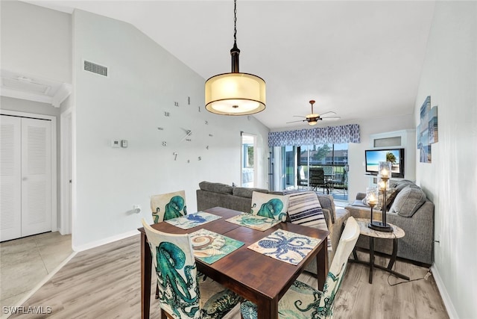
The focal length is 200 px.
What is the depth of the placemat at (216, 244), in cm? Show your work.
Edge pixels: (188, 234), (236, 250)
True size ≈ 33.8 cm
Size in pixels = √((236 − 188)² + (250 − 234)²) = 51 px
Depth = focal length × true size / size in pixels = 200 × 33.8 / 51 = 132.5 cm
